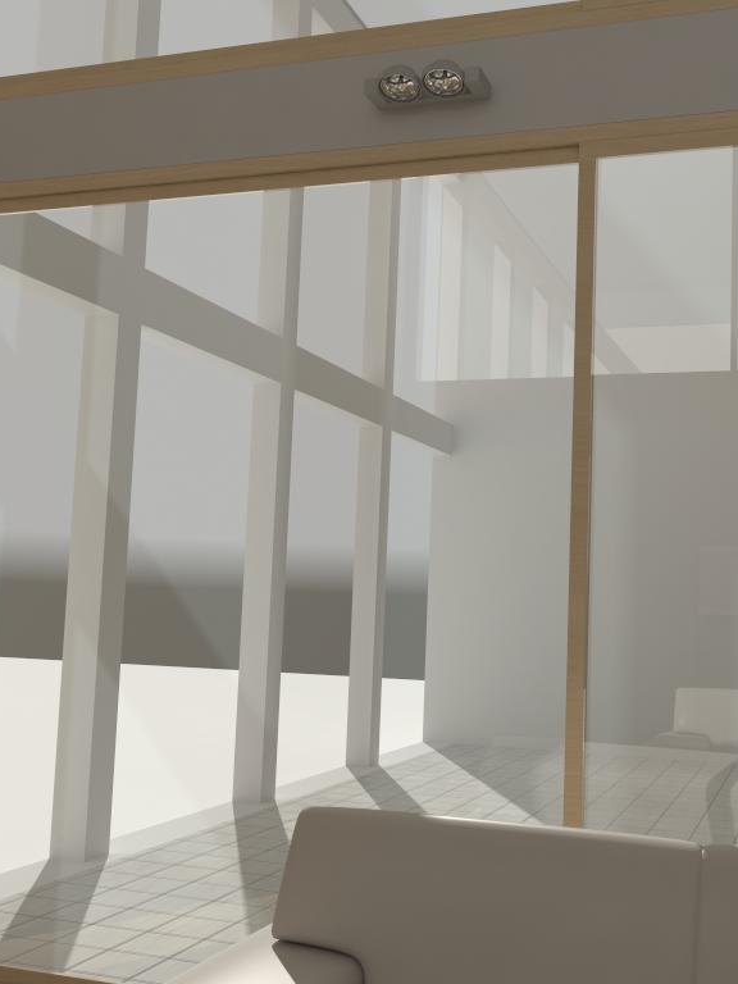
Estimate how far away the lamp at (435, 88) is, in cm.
337.6
